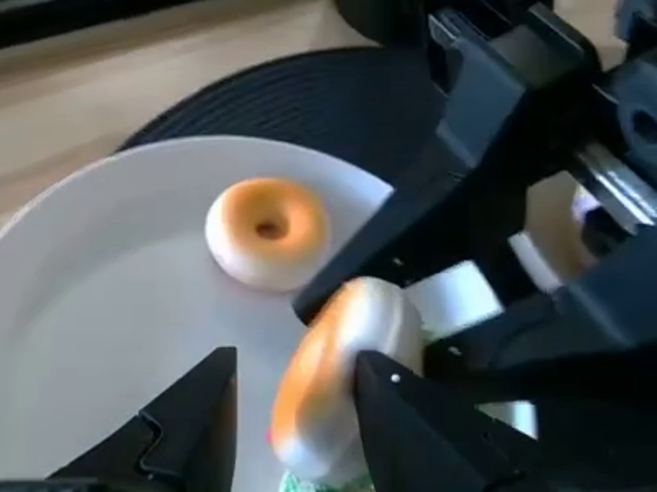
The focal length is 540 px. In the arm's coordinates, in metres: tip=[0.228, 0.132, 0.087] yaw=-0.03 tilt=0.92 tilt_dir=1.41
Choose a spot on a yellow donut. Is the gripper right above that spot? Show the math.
Yellow donut: pixel (341, 379)
Spot straight below the gripper: (297, 396)
Gap right in the picture ~ 0.009 m
Gap up in the picture ~ 0.002 m
Picture right, in the arm's axes = (cos(yaw), sin(yaw)) = (cos(-0.03), sin(-0.03)) = (1.000, -0.030)
Picture up, in the arm's axes = (-sin(yaw), cos(yaw)) = (0.030, 1.000)
Move = gap right * picture right + gap up * picture up = 0.009 * (1.000, -0.030) + 0.002 * (0.030, 1.000) = (0.009, 0.002) m
Target = tip + move = (0.228, 0.132) + (0.009, 0.002) = (0.237, 0.134) m
Length of the move = sqrt(0.009**2 + 0.002**2) = 0.009 m
Lined up (within 0.02 m)? 0.009 < 0.02, so yes
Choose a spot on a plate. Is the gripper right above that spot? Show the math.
Plate: pixel (58, 328)
Spot straight below the gripper: (297, 396)
Gap right in the picture ~ -0.070 m
Gap up in the picture ~ 0.049 m
Picture right, in the arm's axes = (cos(yaw), sin(yaw)) = (cos(-0.03), sin(-0.03)) = (1.000, -0.030)
Picture up, in the arm's axes = (-sin(yaw), cos(yaw)) = (0.030, 1.000)
Move = gap right * picture right + gap up * picture up = -0.070 * (1.000, -0.030) + 0.049 * (0.030, 1.000) = (-0.069, 0.051) m
Target = tip + move = (0.228, 0.132) + (-0.069, 0.051) = (0.159, 0.183) m
Length of the move = sqrt((-0.069)**2 + 0.051**2) = 0.086 m
Lined up (within 0.02 m)? 0.086 >= 0.02, so no
